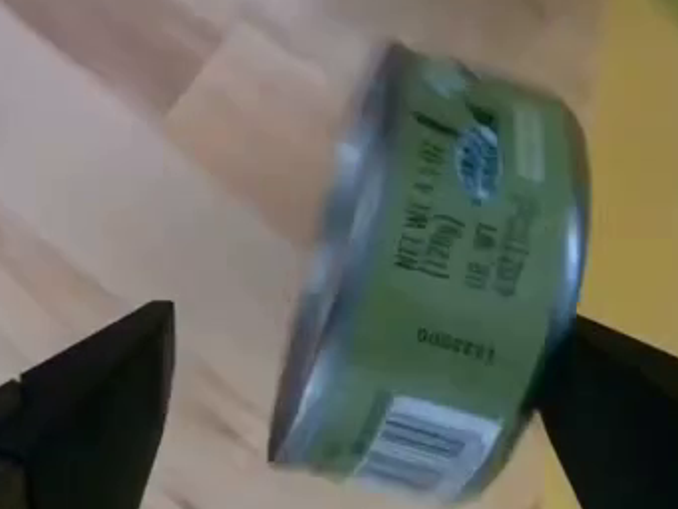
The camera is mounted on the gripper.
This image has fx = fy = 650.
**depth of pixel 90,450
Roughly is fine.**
7 cm

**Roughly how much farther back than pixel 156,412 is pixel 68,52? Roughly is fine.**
7 cm

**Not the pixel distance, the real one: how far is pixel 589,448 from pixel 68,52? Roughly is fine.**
15 cm

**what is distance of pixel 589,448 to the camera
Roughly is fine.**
9 cm

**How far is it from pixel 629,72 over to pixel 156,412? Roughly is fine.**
14 cm

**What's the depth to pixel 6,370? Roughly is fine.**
18 cm

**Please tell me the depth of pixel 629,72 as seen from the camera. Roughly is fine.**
17 cm

